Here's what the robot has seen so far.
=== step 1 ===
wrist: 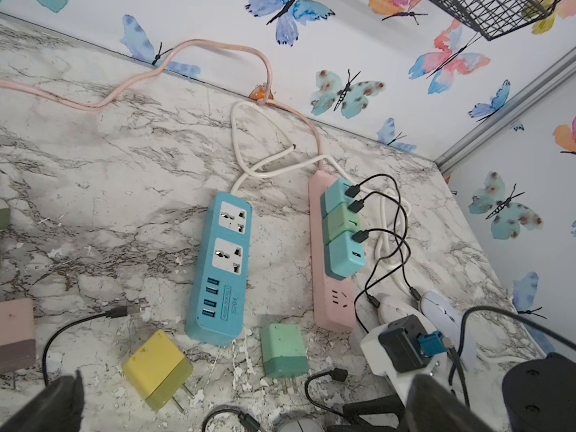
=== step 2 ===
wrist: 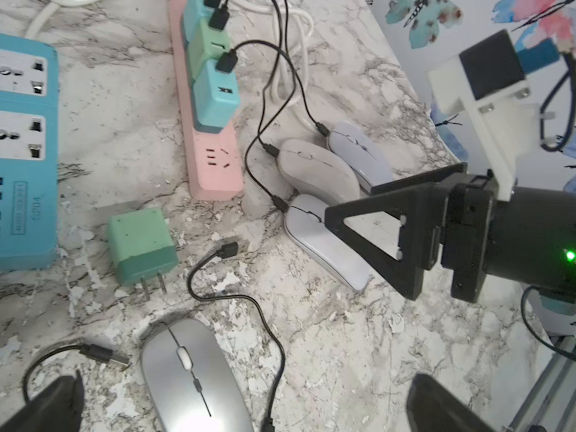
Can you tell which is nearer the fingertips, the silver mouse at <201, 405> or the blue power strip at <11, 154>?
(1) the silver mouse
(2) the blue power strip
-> (1)
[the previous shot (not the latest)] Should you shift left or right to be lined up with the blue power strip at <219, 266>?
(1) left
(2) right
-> (1)
